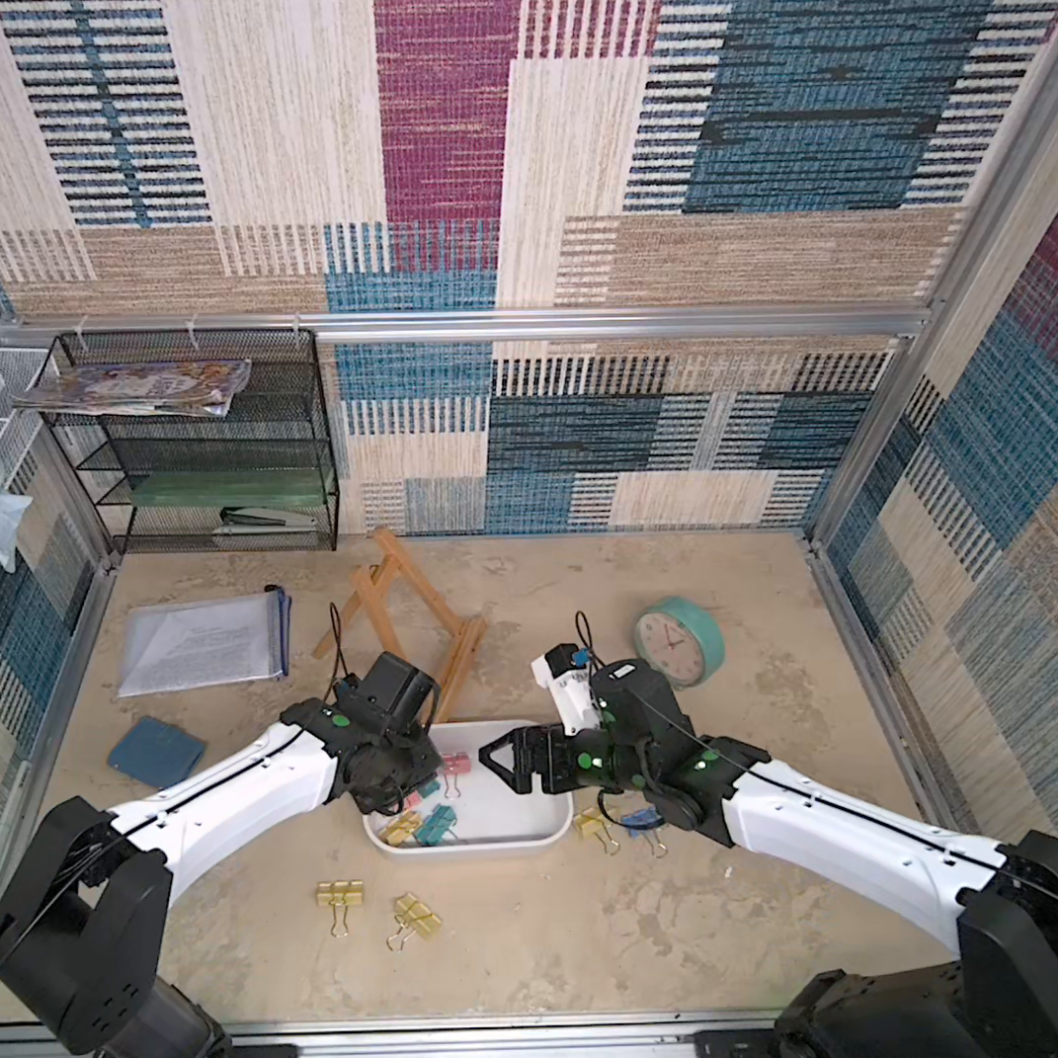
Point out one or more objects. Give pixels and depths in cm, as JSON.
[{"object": "green folder on shelf", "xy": [271, 489], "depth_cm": 102.4}, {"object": "magazine on shelf top", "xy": [125, 387], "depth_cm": 89.1}, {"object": "black wire mesh shelf", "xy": [261, 473], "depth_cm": 115.0}, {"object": "clear zip document pouch", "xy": [244, 637], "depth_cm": 108.9}]
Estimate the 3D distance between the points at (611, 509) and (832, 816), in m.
0.767
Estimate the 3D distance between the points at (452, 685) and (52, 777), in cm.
53.2
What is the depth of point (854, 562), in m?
1.179
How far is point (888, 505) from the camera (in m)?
1.090
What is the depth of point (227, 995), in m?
0.810
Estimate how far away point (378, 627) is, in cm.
89.1
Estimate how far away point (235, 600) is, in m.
1.161
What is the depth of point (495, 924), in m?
0.852
